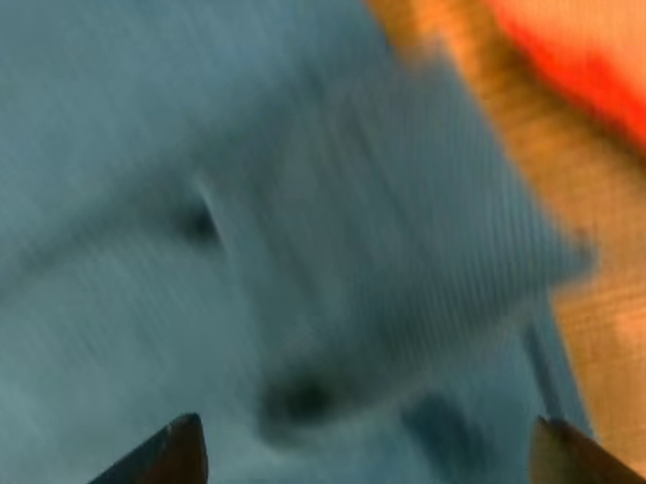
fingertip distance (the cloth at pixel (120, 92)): 10.0 cm
